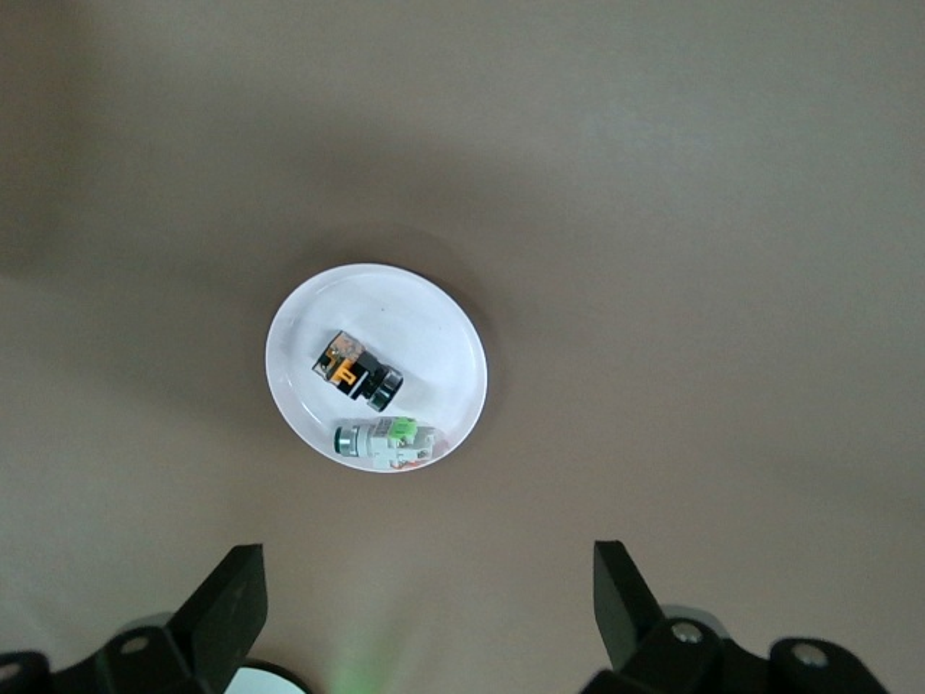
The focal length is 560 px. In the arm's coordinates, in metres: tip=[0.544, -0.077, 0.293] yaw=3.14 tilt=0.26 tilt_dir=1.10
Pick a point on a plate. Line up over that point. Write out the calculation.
Plate: at (396, 311)
Spot straight below the gripper: (491, 297)
Gap right in the picture ≈ -0.076 m
Gap up in the picture ≈ -0.011 m
Picture right, in the arm's axes = (cos(yaw), sin(yaw)) = (cos(3.14), sin(3.14)) = (-1.000, 0.002)
Picture up, in the arm's axes = (-sin(yaw), cos(yaw)) = (-0.002, -1.000)
Move = gap right × picture right + gap up × picture up = -0.076 × (-1.000, 0.002) + (-0.011) × (-0.002, -1.000) = (0.076, 0.011) m
Target = tip + move = (0.544, -0.077) + (0.076, 0.011) = (0.620, -0.066) m
Distance to move = √(0.076² + 0.011²) = 0.077 m
Already lined up (within 0.02 m)? 0.077 ≥ 0.02, so no
